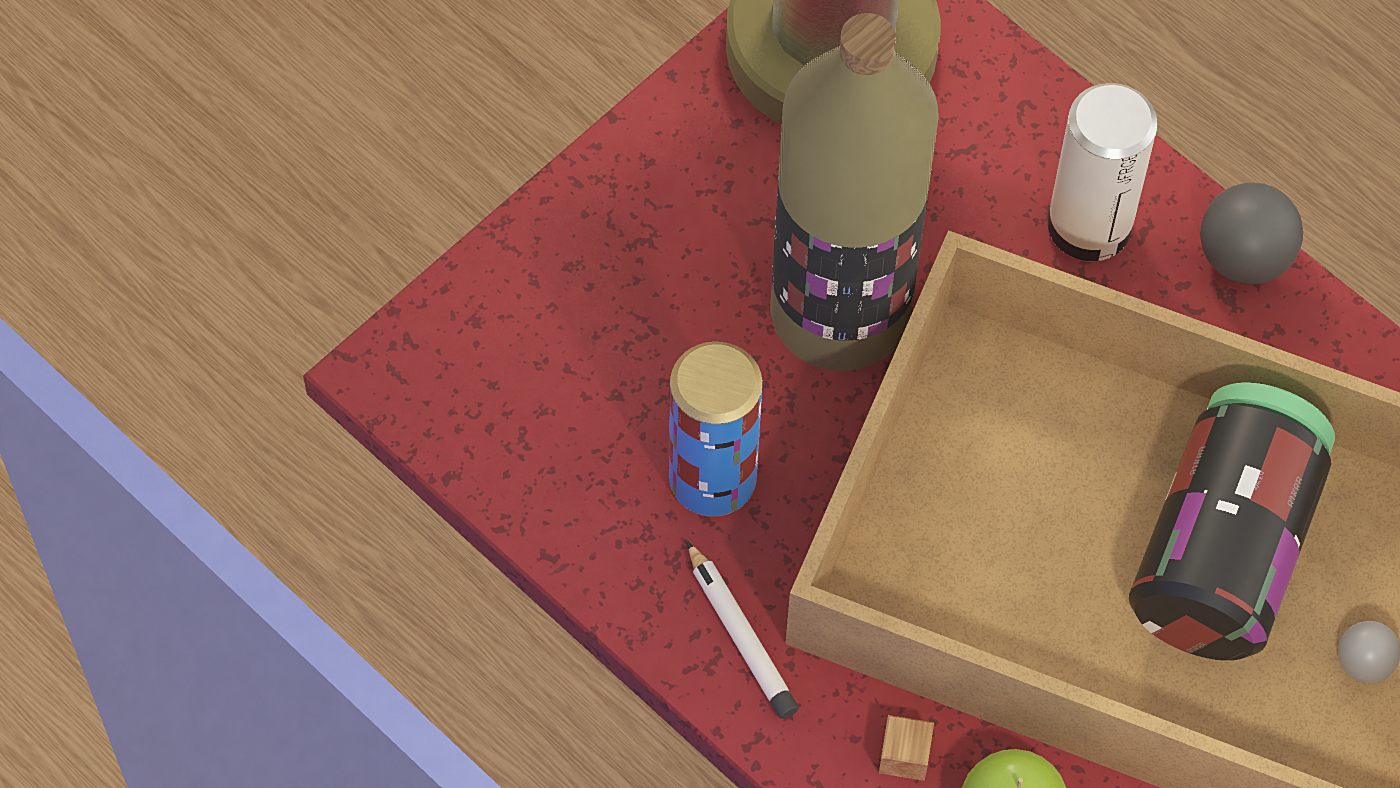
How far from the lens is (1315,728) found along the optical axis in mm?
2042

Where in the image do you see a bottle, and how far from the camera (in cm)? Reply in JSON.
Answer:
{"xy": [851, 199], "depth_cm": 196.3}

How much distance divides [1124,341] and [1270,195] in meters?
0.130

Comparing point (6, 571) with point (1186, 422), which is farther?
point (6, 571)

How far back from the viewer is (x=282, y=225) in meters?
3.221

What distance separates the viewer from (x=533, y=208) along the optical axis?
2.199 m

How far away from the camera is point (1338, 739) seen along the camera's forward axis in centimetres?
203.9

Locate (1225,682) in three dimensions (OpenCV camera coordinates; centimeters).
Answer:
(31.1, 17.0, 205.5)

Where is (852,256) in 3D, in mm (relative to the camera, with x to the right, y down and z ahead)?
(89, -80, 2021)

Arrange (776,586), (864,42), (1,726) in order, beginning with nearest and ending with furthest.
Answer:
(864,42)
(776,586)
(1,726)

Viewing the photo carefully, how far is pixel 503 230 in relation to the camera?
7.191ft

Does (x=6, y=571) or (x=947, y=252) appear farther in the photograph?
(x=6, y=571)

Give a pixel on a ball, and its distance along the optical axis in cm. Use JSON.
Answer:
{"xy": [1251, 233], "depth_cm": 213.0}

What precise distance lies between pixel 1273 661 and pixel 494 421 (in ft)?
1.614

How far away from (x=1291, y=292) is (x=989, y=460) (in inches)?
8.98

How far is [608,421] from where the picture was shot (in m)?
2.132

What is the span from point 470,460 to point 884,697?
0.292m

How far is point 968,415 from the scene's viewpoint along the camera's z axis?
213.3 cm

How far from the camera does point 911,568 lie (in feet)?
6.844
